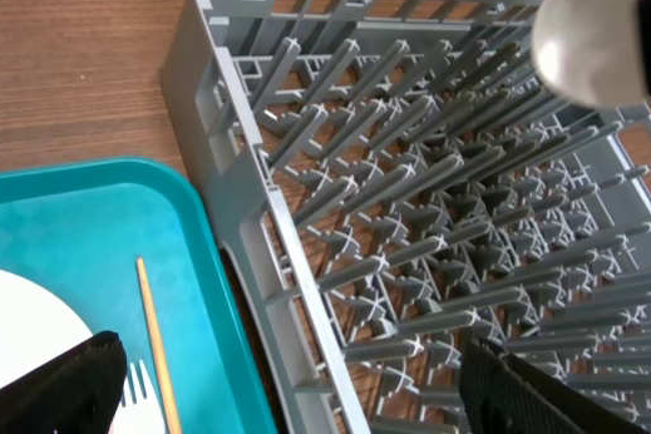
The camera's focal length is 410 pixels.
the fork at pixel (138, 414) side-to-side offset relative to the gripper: left by 91 mm
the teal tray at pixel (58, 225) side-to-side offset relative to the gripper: left by 153 mm
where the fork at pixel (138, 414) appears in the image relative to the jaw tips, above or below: below
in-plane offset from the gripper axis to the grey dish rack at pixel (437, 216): right by 126 mm / down by 92 mm
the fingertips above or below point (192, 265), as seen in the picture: below
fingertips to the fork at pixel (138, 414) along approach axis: 89 mm
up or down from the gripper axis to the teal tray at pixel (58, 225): down
